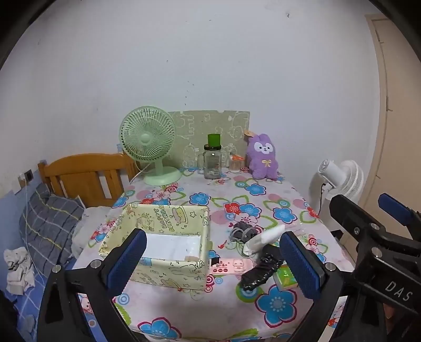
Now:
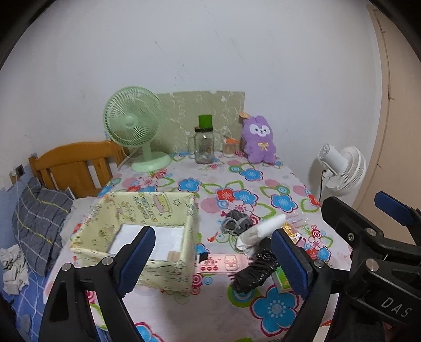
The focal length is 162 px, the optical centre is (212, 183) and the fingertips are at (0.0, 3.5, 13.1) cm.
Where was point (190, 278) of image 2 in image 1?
[205, 278]
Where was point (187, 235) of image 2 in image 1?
[204, 241]
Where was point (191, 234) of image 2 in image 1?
[207, 241]
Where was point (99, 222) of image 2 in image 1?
[122, 231]
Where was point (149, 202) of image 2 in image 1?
[167, 214]
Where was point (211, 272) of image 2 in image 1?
[222, 273]
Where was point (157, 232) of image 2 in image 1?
[174, 239]
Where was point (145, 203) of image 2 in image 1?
[164, 214]
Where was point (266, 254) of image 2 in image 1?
[268, 258]
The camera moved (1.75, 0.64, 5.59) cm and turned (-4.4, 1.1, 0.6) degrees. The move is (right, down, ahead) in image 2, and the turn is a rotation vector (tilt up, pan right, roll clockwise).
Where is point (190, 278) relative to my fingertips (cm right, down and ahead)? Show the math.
Same point in image 1: (205, 278)
Lens distortion: large, but it has little effect on this depth
With the camera's turn undone = (205, 278) rotated by (4.4, -1.1, -0.6) degrees = (203, 262)
Disparity in y = 262 - 278 = -16 px
Pixels from centre = 262 - 183 = 79 px
Depth = (focal length · move down - pixels from centre · move ahead) / disparity = (162 · 0.64 - 79 · 5.59) / (-16) = (103.68 - 441.61) / (-16) = -337.93 / (-16) = 21.1 cm
Right of the camera ≈ -3.2 cm
Down from the camera ≈ 14.1 cm
From the fingertips = (right, down, depth) - fingertips = (-3.2, 14.1, 21.1) - (0.0, 3.5, 13.1) = (-3.2, 10.6, 8.0) cm
Between the fingers? no
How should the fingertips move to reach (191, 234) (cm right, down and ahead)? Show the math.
Same point in image 1: (207, 241)
Lens distortion: small
With the camera's turn undone = (207, 241) rotated by (4.4, -1.1, -0.6) degrees = (205, 227)
Disparity in x = 205 - 191 = 14 px
Pixels from centre = 205 - 212 = -7 px
Depth = (focal length · move right - pixels from centre · move ahead) / disparity = (162 · 1.75 - (-7) · 5.59) / 14 = (283.5 - (-39.13)) / 14 = 322.63 / 14 = 23.0 cm
Right of the camera ≈ -3.1 cm
Down from the camera ≈ 7.5 cm
From the fingertips = (right, down, depth) - fingertips = (-3.1, 7.5, 23.0) - (0.0, 3.5, 13.1) = (-3.1, 4.0, 9.9) cm
Between the fingers? no
